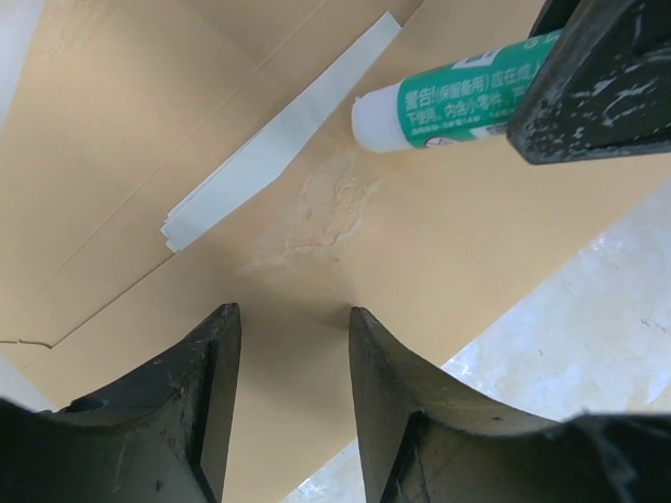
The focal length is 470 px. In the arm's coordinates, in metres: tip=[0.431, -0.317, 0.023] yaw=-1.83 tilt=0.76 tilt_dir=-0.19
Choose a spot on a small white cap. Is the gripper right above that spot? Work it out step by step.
Small white cap: at (377, 132)
Where the gripper would land: (292, 316)
Gap right in the picture ≈ 0.024 m
Gap up in the picture ≈ 0.057 m
Picture right, in the arm's axes = (cos(yaw), sin(yaw)) = (cos(-1.83), sin(-1.83)) = (-0.256, -0.967)
Picture up, in the arm's axes = (-sin(yaw), cos(yaw)) = (0.967, -0.256)
Move = gap right × picture right + gap up × picture up = 0.024 × (-0.256, -0.967) + 0.057 × (0.967, -0.256) = (0.049, -0.038) m
Target = tip + move = (0.431, -0.317) + (0.049, -0.038) = (0.480, -0.355) m
Distance to move = √(0.049² + (-0.038)²) = 0.062 m
Lined up (within 0.02 m)? 0.062 ≥ 0.02, so no
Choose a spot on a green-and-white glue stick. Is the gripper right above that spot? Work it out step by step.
Green-and-white glue stick: at (450, 105)
Where the gripper would land: (292, 316)
Gap right in the picture ≈ 0.039 m
Gap up in the picture ≈ 0.060 m
Picture right, in the arm's axes = (cos(yaw), sin(yaw)) = (cos(-1.83), sin(-1.83)) = (-0.256, -0.967)
Picture up, in the arm's axes = (-sin(yaw), cos(yaw)) = (0.967, -0.256)
Move = gap right × picture right + gap up × picture up = 0.039 × (-0.256, -0.967) + 0.060 × (0.967, -0.256) = (0.048, -0.053) m
Target = tip + move = (0.431, -0.317) + (0.048, -0.053) = (0.479, -0.370) m
Distance to move = √(0.048² + (-0.053)²) = 0.072 m
Lined up (within 0.02 m)? 0.072 ≥ 0.02, so no
